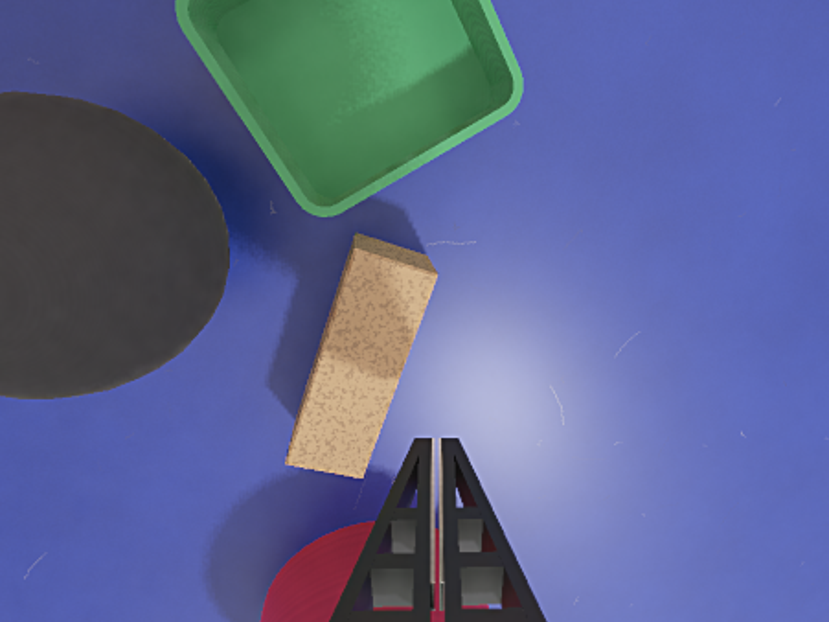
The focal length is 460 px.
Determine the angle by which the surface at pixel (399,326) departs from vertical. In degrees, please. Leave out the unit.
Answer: 90
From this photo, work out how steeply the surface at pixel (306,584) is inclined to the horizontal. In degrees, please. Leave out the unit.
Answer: 90
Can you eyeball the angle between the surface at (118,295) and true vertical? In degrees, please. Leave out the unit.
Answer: 53
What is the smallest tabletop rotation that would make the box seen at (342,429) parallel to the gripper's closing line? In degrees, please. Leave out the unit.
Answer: 70
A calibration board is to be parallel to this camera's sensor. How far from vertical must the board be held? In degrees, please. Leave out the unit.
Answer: 69
